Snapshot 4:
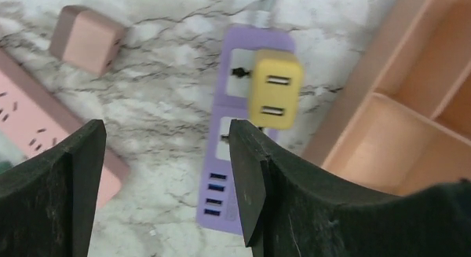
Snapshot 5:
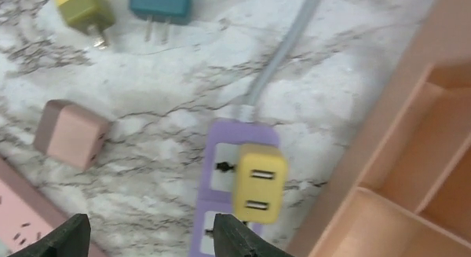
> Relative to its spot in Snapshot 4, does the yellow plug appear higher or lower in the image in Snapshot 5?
Lower.
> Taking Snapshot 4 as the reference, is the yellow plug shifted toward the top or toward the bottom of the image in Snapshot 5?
Toward the bottom.
